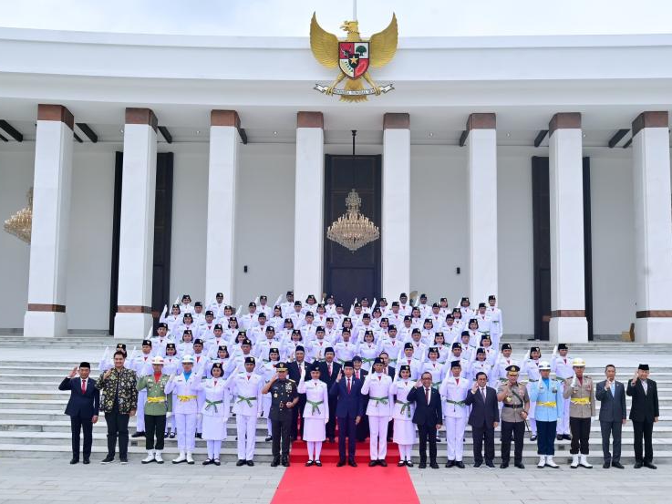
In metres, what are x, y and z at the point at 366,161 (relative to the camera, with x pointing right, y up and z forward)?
(0.95, 2.86, 24.41)

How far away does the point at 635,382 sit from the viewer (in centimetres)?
1056

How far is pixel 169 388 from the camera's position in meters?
10.8

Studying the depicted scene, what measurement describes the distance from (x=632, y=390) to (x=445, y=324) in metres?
4.74

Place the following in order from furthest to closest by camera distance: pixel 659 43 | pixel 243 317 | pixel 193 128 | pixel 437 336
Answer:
pixel 193 128 > pixel 659 43 > pixel 243 317 > pixel 437 336

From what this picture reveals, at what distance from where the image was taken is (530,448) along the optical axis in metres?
11.0

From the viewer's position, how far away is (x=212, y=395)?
10.7 metres

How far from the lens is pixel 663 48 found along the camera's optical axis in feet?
61.9

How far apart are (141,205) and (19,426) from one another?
895 centimetres

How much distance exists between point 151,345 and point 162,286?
39.2ft

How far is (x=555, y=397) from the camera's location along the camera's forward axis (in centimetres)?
1055

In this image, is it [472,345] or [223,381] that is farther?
[472,345]

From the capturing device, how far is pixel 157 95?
19.8 m

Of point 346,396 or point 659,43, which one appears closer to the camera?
point 346,396

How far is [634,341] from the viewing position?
70.0ft

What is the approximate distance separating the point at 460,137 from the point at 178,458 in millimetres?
15150

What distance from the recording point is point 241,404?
35.0ft

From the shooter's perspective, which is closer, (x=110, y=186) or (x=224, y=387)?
(x=224, y=387)

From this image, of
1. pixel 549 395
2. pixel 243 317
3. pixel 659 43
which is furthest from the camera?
pixel 659 43

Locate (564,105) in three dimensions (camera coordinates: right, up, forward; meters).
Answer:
(5.84, 3.75, 19.58)

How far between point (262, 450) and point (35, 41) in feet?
43.2

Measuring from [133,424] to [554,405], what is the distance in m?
6.23

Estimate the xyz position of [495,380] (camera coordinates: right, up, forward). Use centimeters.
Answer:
(240, -194, 1157)
